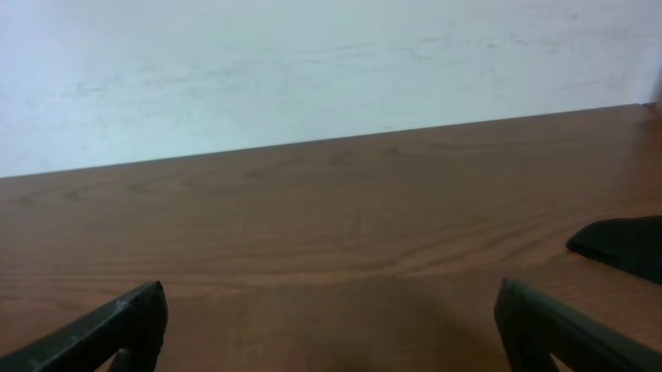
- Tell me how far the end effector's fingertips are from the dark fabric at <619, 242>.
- 34.6 centimeters
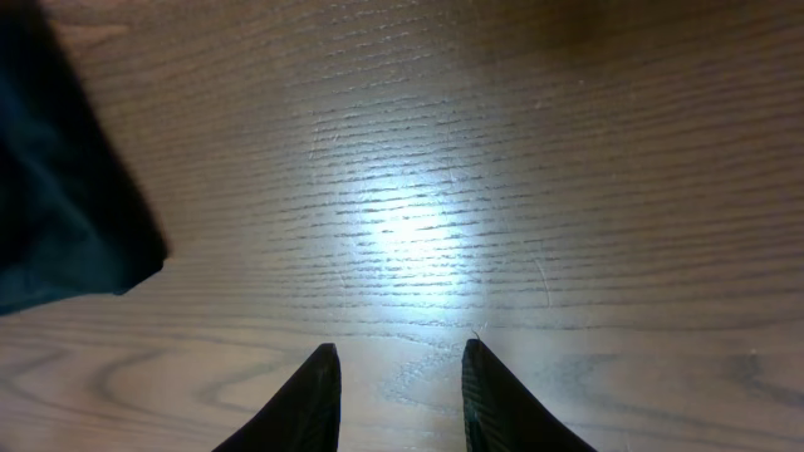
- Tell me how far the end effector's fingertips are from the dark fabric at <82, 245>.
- 19.3 centimeters
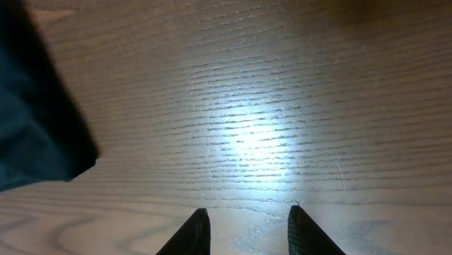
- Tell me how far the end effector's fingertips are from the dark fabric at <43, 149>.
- 19.2 centimeters
